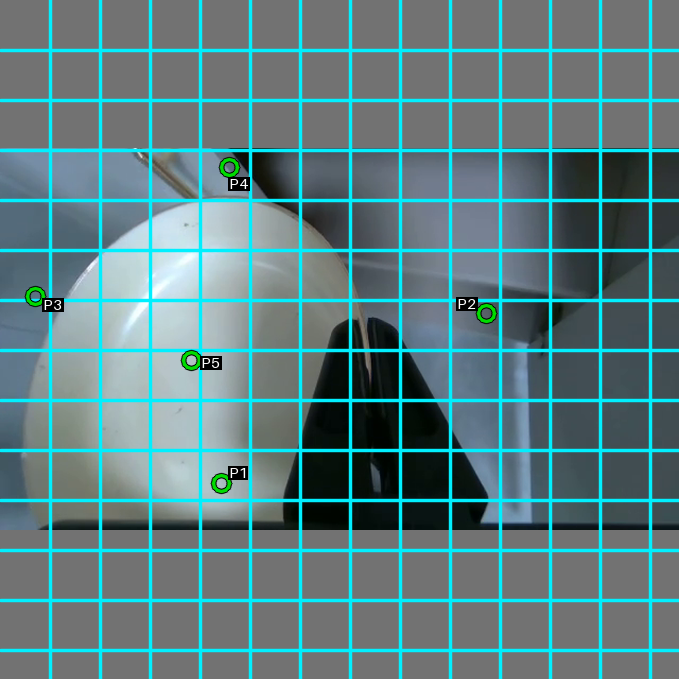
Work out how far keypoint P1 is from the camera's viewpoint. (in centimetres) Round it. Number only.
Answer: 15
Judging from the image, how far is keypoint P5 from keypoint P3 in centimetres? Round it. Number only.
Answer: 62
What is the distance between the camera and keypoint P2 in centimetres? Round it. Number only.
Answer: 72
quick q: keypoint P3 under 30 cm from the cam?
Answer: no
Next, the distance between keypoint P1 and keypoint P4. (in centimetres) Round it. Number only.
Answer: 30
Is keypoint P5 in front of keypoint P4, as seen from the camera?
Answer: yes
